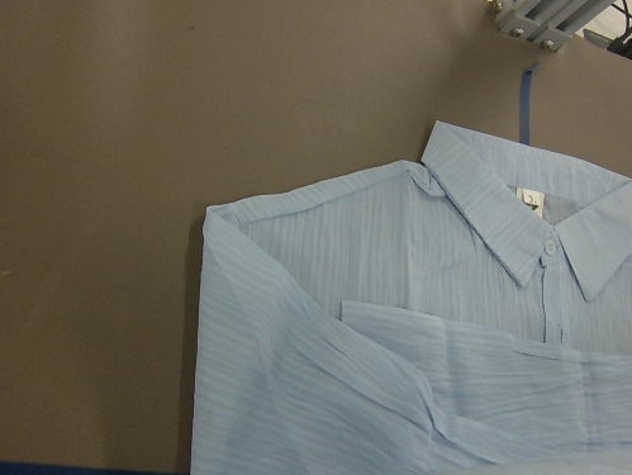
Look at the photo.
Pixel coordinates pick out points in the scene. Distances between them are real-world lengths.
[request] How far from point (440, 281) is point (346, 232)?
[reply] 7.8 cm or so.
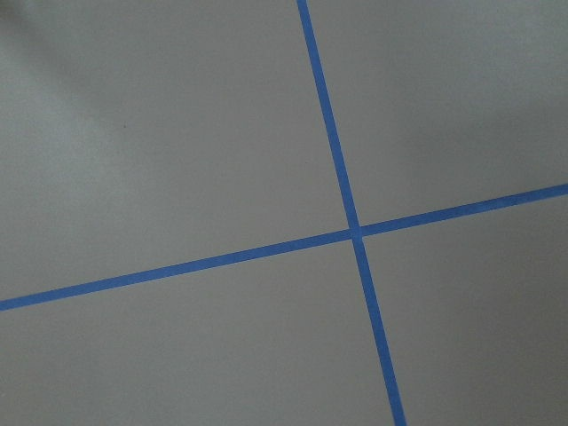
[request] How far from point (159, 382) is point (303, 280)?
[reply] 16.2 cm or so.
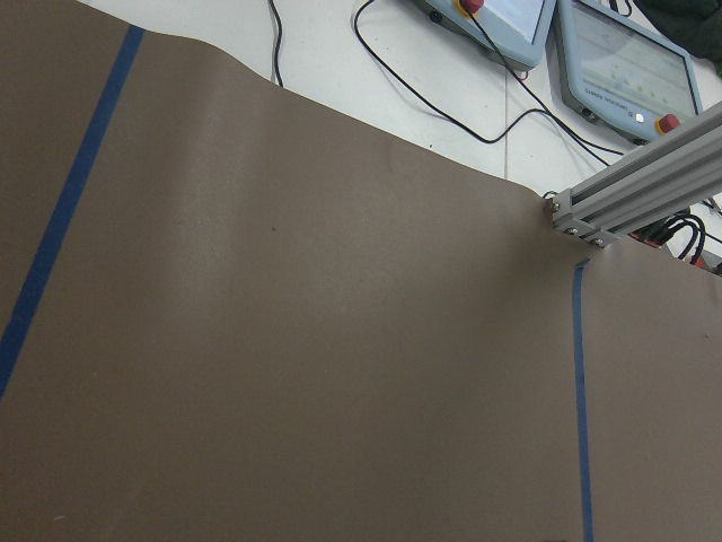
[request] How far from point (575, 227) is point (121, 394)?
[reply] 38.5 cm or so.
